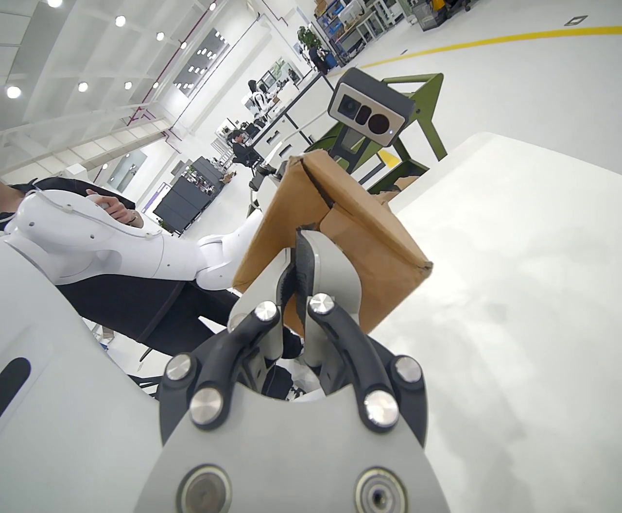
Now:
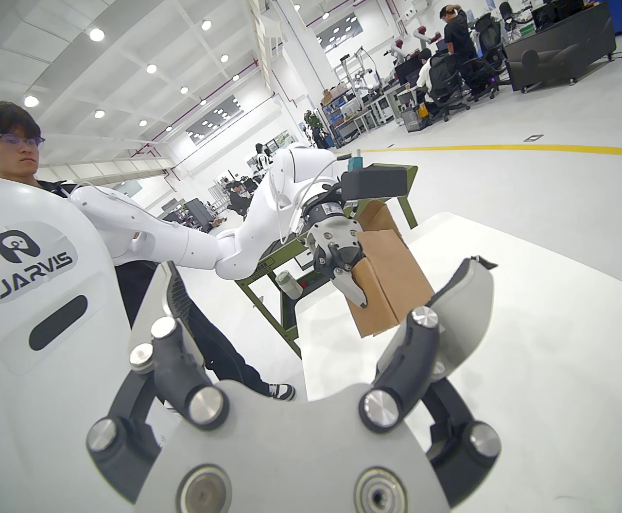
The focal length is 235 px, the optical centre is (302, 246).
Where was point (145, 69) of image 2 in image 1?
[114, 23]
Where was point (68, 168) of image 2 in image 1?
[71, 152]
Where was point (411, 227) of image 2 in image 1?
[438, 158]
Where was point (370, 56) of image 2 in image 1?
out of view
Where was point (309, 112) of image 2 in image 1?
[302, 29]
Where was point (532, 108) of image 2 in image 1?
out of view
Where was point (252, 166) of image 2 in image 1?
[251, 109]
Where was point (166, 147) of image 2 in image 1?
[159, 106]
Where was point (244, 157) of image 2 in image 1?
[241, 99]
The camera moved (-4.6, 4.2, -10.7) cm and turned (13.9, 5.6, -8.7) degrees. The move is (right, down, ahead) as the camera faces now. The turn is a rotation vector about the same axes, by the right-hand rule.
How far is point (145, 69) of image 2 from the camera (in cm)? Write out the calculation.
Same point in image 1: (114, 23)
Lens distortion: too large to triangulate
Depth: about 445.5 cm
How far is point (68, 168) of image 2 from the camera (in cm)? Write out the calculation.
Same point in image 1: (71, 152)
Lens distortion: too large to triangulate
Depth: about 441.8 cm
